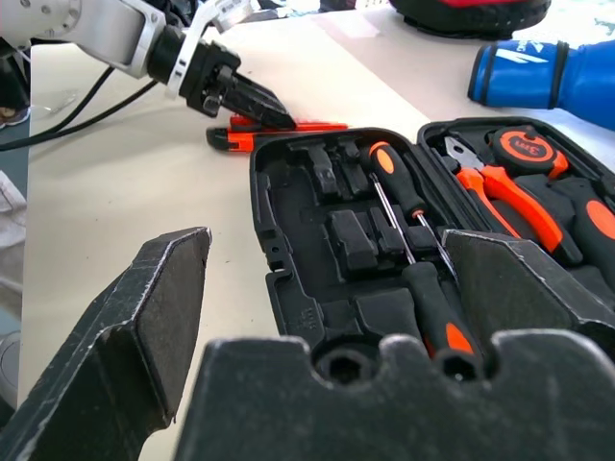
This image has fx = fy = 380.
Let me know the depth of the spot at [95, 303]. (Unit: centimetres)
It's 6.3 centimetres away.

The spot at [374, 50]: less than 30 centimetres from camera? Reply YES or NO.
NO

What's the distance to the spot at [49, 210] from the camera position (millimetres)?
The camera is 282 millimetres from the spot at [49, 210].

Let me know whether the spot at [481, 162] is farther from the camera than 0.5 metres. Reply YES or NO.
NO

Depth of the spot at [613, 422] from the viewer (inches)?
1.6 inches.

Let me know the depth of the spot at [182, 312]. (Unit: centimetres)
The spot at [182, 312] sits about 7.6 centimetres away.

